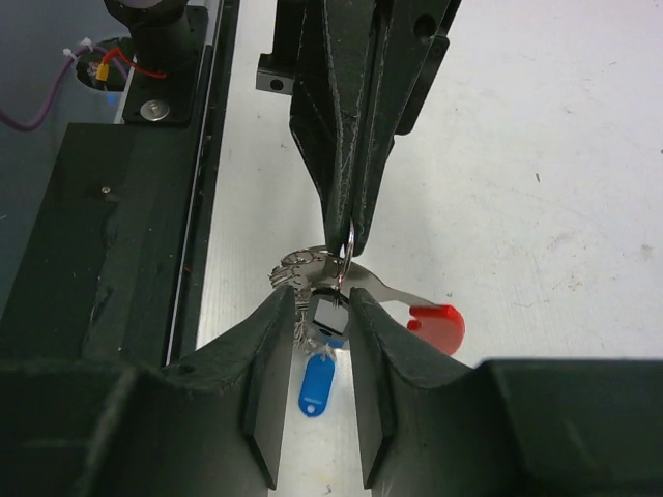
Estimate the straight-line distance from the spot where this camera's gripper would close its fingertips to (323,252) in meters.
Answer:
0.021

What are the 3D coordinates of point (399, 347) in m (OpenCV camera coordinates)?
(0.015, 0.022, 0.090)

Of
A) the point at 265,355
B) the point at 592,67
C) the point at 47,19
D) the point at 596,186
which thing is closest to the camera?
the point at 265,355

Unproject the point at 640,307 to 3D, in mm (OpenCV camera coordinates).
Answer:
(297, 57, 384)

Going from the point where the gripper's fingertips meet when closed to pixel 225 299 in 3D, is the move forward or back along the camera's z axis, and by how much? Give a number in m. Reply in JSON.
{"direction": "forward", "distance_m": 0.208}

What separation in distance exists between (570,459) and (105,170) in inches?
17.95

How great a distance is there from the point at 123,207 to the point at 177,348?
0.150 meters

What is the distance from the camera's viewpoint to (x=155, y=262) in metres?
0.367

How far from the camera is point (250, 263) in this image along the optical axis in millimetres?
375

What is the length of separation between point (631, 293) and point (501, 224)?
13.7 cm

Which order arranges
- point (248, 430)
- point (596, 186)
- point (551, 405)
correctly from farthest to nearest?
1. point (596, 186)
2. point (248, 430)
3. point (551, 405)

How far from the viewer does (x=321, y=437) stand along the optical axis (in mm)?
310

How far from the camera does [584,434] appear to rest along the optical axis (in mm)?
30

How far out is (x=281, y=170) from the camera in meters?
0.425

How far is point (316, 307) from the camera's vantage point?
158 millimetres

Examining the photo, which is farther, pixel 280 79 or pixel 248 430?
pixel 280 79

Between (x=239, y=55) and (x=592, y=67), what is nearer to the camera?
(x=239, y=55)

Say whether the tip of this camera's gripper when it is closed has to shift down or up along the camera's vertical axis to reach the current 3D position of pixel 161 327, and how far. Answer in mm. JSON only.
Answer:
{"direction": "down", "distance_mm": 49}

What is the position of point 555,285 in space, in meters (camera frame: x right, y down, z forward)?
(0.217, 0.037, 0.388)

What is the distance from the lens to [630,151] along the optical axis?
0.478m

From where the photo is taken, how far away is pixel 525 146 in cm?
46.9

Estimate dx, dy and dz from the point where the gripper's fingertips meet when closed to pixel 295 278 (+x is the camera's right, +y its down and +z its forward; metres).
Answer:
(-0.011, -0.006, 0.016)

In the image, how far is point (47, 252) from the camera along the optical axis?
1.181ft

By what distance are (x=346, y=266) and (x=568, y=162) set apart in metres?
0.418

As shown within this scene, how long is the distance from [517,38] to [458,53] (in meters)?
0.099

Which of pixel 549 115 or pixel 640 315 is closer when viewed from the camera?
pixel 640 315

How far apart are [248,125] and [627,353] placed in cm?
43.4
